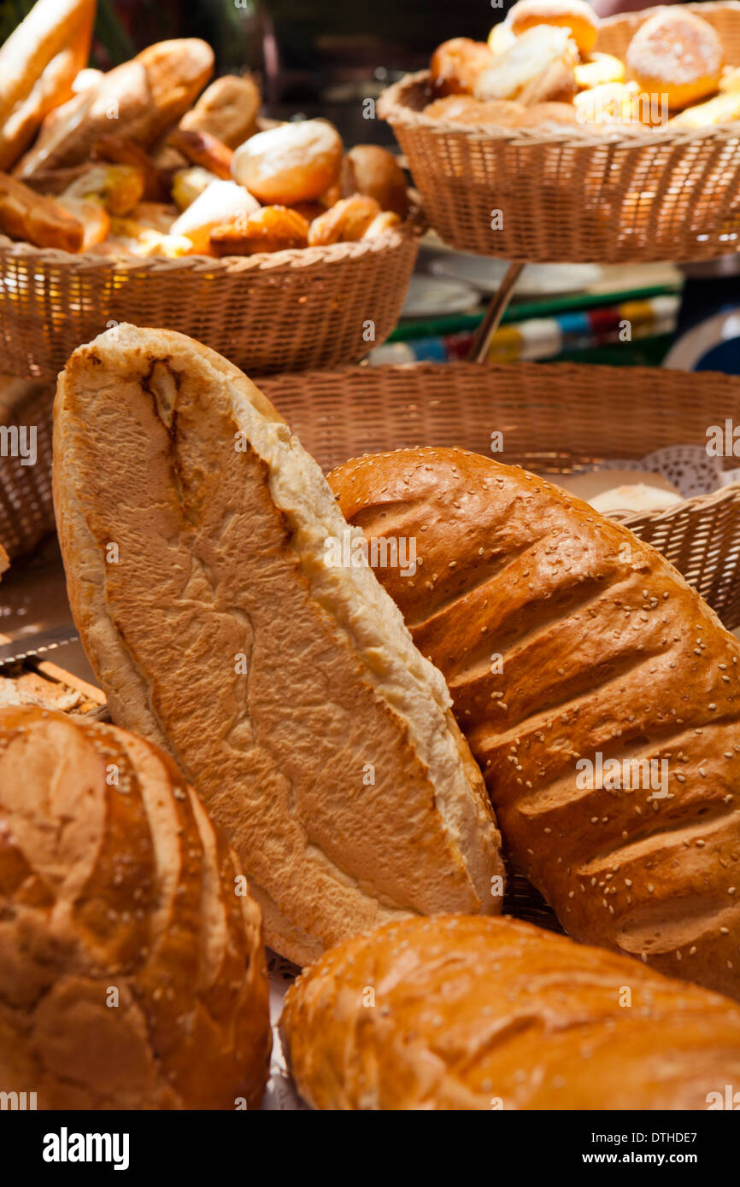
Query: From this vantage point, how far off is the round bread roll located at (290, 163)? Reply in plain English.
Result: The round bread roll located at (290, 163) sits about 56.4 inches away.
Query: Based on this photo, what's the distance between the round bread roll located at (290, 163) and point (139, 789)? Reply in plain English.
Result: Just about 28.6 inches.
Query: camera to point (372, 750) distance pls
Reply in plain English.
Result: Roughly 40.4 inches.
Query: camera to point (379, 740) distance pls
Reply in plain English.
Result: Point (379, 740) sits about 40.3 inches away.
Query: Hey, which is nearer the camera, point (234, 616) or point (139, 789)? Reply in plain English.
Result: Point (139, 789) is closer to the camera.
Query: If you stretched a string from point (379, 740) straight to point (234, 616), how long would it be? Reply in plain English.
Result: It's about 5.0 inches.
